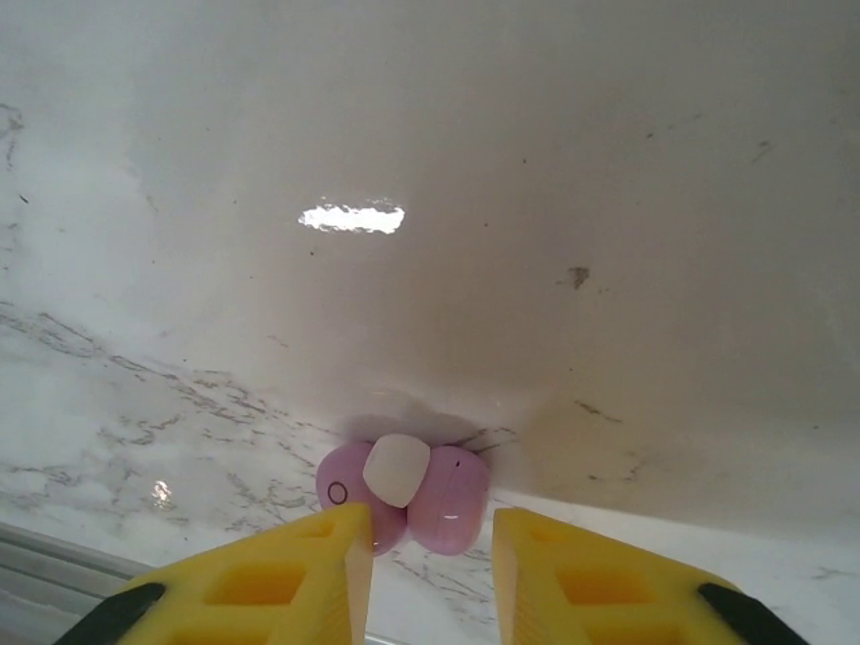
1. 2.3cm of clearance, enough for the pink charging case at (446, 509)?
Yes.
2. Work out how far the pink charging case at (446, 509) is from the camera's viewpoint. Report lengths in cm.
9.0
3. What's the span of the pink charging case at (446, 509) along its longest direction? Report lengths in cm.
1.9
